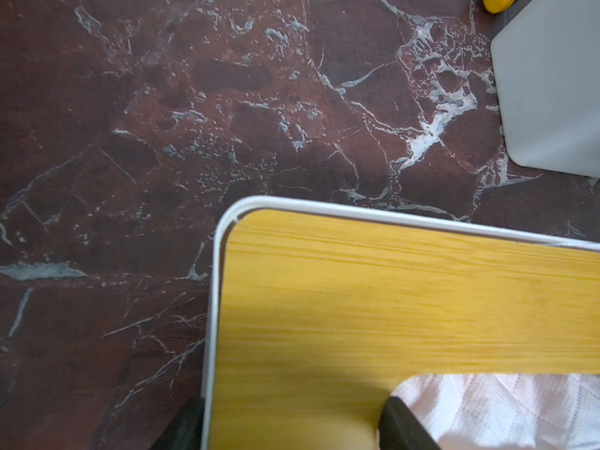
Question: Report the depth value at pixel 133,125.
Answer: Maybe 7.0 inches.

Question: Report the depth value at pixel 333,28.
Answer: Maybe 9.6 inches.

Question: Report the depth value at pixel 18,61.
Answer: Maybe 6.5 inches.

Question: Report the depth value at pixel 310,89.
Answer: Maybe 8.8 inches.

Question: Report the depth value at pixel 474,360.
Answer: Maybe 4.0 inches.

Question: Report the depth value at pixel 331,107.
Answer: Maybe 8.9 inches.

